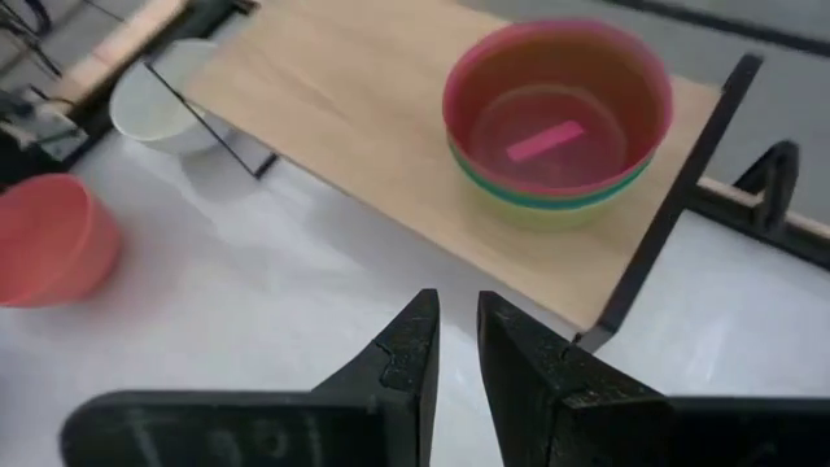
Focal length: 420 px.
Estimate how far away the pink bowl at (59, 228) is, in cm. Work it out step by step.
Real size ≈ 14.6 cm
Opposite edges: (60, 174), (60, 302)
Size in pixels = 302 - 174 = 128 px
Distance = focal length * real size / size in pixels = 420 * 14.6 / 128 = 47.9 cm
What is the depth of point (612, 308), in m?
0.215
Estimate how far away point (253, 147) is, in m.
0.557
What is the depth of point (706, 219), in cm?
40.9
